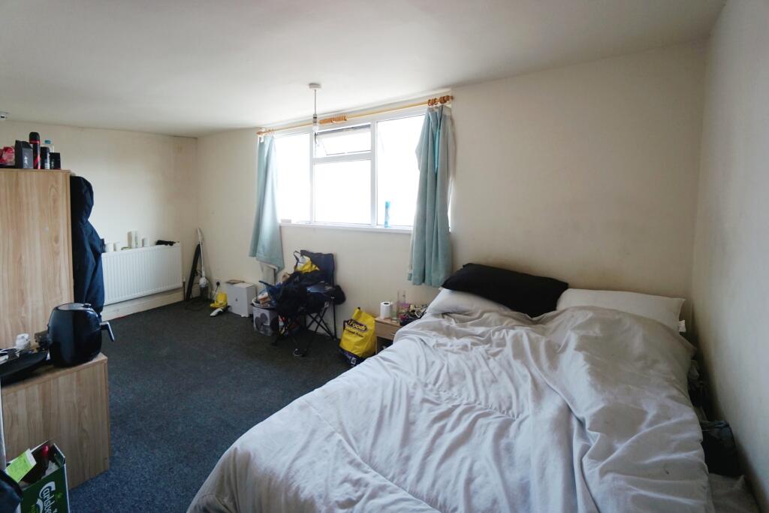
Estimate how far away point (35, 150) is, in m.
1.896
